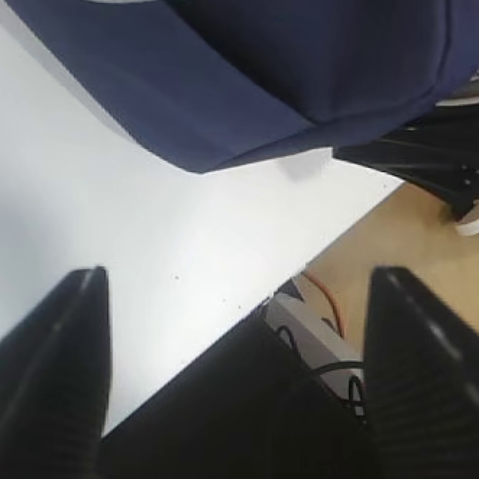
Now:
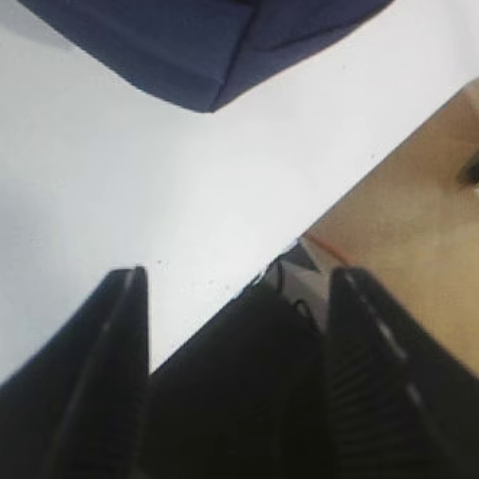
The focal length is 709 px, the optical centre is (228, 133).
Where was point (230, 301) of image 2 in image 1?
[239, 321]
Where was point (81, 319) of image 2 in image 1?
on the gripper
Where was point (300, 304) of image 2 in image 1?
[283, 331]
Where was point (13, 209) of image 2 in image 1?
[40, 217]
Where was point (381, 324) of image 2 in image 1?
on the gripper
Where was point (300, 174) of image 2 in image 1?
[312, 201]
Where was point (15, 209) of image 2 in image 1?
[41, 217]
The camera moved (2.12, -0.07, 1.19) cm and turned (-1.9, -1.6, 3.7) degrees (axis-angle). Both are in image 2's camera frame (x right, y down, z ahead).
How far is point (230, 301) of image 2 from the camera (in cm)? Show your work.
Match in image 1: (239, 321)
Lens distortion: small
With the camera's turn undone = (239, 321) rotated by (1.9, 1.6, -3.7) degrees = (270, 295)
Shift in x = 270 - 230 = 40 px
Pixels from centre = 270 - 228 = 42 px
Depth = (focal length * move right - pixels from centre * move ahead) / shift = (709 * 2.12 - 42 * 1.19) / 40 = (1503.08 - 49.98) / 40 = 1453.1 / 40 = 36.3 cm
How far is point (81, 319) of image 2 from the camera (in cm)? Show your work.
Match in image 1: it moves with the camera, so can't triangulate
Estimated depth ≈ 9.8 cm
